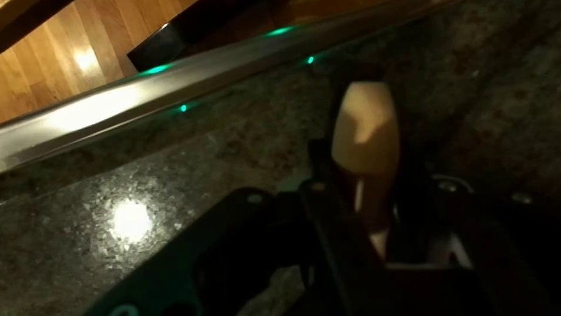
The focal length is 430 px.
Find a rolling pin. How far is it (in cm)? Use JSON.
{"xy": [366, 128], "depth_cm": 14.4}
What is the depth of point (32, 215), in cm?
20.0
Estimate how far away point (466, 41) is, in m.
0.178
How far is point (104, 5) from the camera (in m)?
1.114
